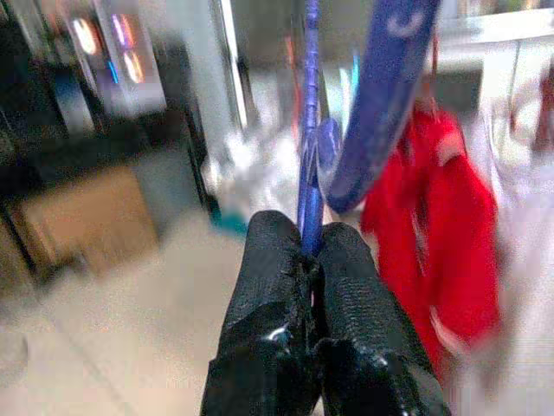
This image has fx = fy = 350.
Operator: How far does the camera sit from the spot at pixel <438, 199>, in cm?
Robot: approx. 45.8 cm
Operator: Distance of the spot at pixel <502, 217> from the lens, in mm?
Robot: approx. 462 mm
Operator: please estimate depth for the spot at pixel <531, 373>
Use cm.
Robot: approx. 45.8 cm
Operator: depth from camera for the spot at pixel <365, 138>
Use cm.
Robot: approx. 6.4 cm
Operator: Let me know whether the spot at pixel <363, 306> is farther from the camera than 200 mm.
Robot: no
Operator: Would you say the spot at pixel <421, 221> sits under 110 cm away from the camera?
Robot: yes
